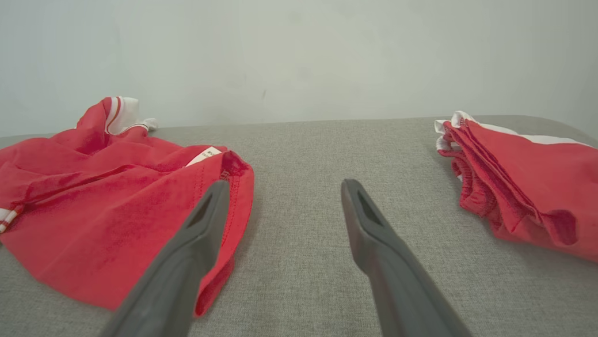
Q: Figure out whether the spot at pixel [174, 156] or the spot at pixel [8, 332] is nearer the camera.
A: The spot at pixel [8, 332]
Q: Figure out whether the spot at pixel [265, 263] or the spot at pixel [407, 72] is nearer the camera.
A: The spot at pixel [265, 263]
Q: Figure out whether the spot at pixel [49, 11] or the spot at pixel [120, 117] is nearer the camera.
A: The spot at pixel [120, 117]
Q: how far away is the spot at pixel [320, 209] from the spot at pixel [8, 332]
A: Roughly 23 centimetres
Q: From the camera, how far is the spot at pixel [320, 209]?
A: Roughly 24 centimetres
